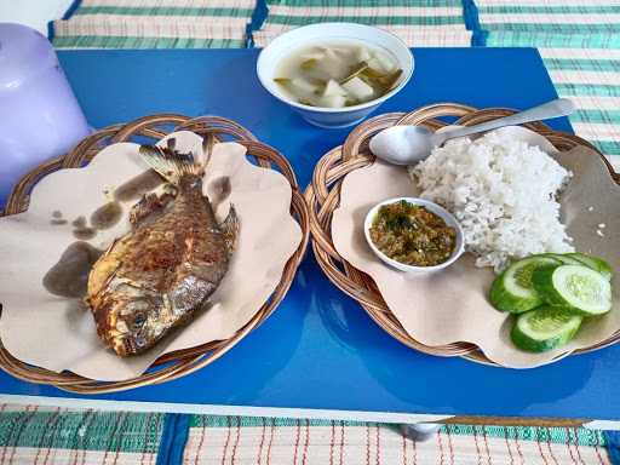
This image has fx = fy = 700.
**Question:** If you measured straight from the grilled whole fish at pixel (161, 258) to the metal spoon at pixel (426, 139) with a ruler, what would you get?
**Answer:** roughly 255mm

**Question:** If you measured straight from the bowl of soup at pixel (334, 70) to the surface at (5, 355) with a ruler, what would you get?
**Answer:** roughly 385mm

**Question:** If you measured straight from the white ceramic bowl at pixel (323, 38) to the cucumber slice at pixel (574, 288) with a ruler, what would you get?
**Answer:** roughly 357mm

**Question:** If you measured straight from the surface at (423, 344) to the surface at (540, 282) with a ruler, what would you get?
**Answer:** roughly 95mm

**Question:** please estimate depth for the metal spoon
**Answer:** roughly 627mm

**Question:** What's the range from the camera to the bowl of soup at pixel (334, 70)?
**Answer:** roughly 677mm

**Question:** How far away does the white ceramic bowl at pixel (323, 38) sit from the point where this was shot?
**Answer:** roughly 702mm

**Question:** what depth is the grilled whole fish at pixel (161, 258) at
**Answer:** roughly 551mm

